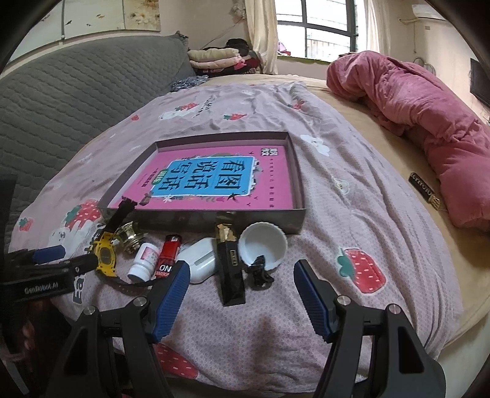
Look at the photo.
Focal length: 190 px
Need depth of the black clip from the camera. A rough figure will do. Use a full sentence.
From the viewpoint of this photo, the black clip is 18 cm away.
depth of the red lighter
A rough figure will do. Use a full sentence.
Seen from the camera, the red lighter lies at a depth of 21 cm.
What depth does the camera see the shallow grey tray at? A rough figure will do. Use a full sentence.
The distance between the lens and the shallow grey tray is 24 cm.
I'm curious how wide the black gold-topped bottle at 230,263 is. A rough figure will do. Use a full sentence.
The physical width of the black gold-topped bottle at 230,263 comes out to 2 cm.
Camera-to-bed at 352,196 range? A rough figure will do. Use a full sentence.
The z-distance from the camera to the bed is 26 cm.
